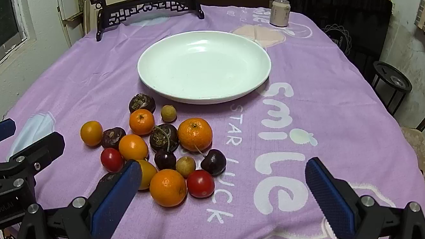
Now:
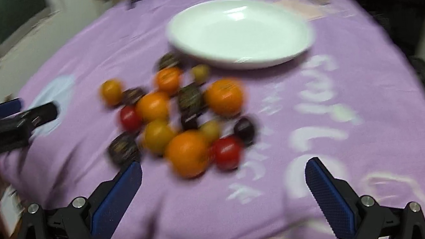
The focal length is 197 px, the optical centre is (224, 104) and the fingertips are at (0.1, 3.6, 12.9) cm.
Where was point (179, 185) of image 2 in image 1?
[165, 214]
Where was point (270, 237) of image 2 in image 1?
out of view
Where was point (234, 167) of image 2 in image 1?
[209, 194]
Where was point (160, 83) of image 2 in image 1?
[135, 125]
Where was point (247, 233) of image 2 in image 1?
out of view
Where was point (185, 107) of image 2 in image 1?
[161, 145]
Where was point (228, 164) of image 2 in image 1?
[204, 192]
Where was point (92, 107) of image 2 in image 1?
[75, 147]
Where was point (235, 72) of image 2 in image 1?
[201, 107]
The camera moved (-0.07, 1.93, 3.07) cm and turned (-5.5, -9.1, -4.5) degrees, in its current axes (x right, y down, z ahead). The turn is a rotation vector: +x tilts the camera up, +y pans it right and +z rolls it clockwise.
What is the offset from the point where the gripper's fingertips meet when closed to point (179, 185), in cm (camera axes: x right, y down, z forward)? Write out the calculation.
Same point in image 1: (165, 214)
Lens distortion: too large to triangulate
Depth ≈ 16.6 cm
Right of the camera ≈ -4.1 cm
Down from the camera ≈ 7.5 cm
Offset = (right, down, depth) - fingertips = (-4.1, 7.5, 16.6) - (0.1, 3.6, 12.9) = (-4.2, 3.9, 3.7) cm
Between the fingers? no
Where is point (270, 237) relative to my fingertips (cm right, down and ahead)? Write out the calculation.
Same point in image 1: out of view, so can't triangulate
Depth ≈ 12.7 cm
Right of the camera ≈ 3.6 cm
Down from the camera ≈ 10.6 cm
Offset = (right, down, depth) - fingertips = (3.6, 10.6, 12.7) - (0.1, 3.6, 12.9) = (3.5, 7.0, -0.2) cm
Between the fingers? no
